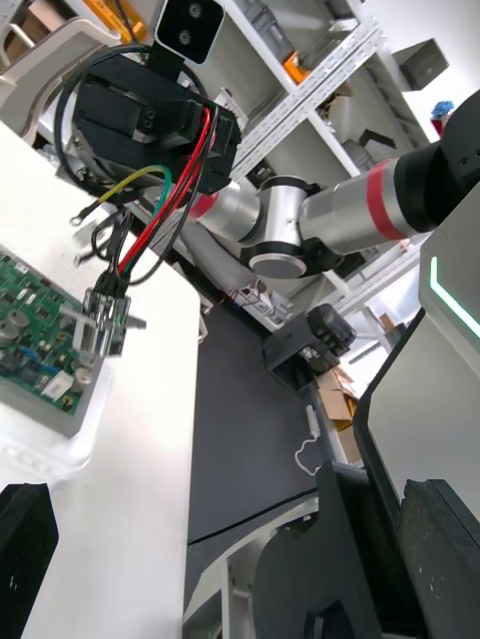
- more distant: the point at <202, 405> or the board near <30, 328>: the point at <202, 405>
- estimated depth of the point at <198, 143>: 280 millimetres
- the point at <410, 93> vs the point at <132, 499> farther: the point at <410, 93>
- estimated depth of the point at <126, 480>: 536 millimetres
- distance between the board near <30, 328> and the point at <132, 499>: 289 millimetres
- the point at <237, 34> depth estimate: 2436 millimetres
